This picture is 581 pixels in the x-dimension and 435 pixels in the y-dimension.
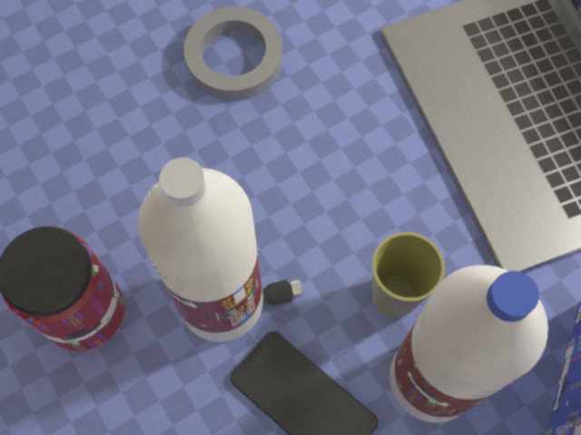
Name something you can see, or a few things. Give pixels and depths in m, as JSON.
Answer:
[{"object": "jar", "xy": [61, 288], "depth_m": 0.668}, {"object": "bottle", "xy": [468, 343], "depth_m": 0.535}]

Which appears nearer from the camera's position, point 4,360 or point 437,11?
point 4,360

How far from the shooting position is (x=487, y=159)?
2.820 ft

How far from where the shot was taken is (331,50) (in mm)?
926

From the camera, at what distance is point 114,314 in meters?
0.769

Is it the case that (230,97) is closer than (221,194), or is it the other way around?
(221,194)

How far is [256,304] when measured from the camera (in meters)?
0.758

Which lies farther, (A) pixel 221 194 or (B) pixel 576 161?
(B) pixel 576 161

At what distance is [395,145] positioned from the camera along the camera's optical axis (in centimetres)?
88.0

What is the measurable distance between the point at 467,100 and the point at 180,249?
45.5 centimetres

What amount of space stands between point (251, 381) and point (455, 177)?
311mm

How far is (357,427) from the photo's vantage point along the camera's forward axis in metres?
0.759

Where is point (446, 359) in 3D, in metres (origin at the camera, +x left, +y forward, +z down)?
(-0.111, 0.555, 0.101)

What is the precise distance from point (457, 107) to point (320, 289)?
0.263 meters

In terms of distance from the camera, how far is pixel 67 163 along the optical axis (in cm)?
87.3

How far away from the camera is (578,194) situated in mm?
843

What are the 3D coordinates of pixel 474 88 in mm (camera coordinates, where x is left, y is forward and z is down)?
(-211, 893, -148)

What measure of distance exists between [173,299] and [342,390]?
0.652 feet
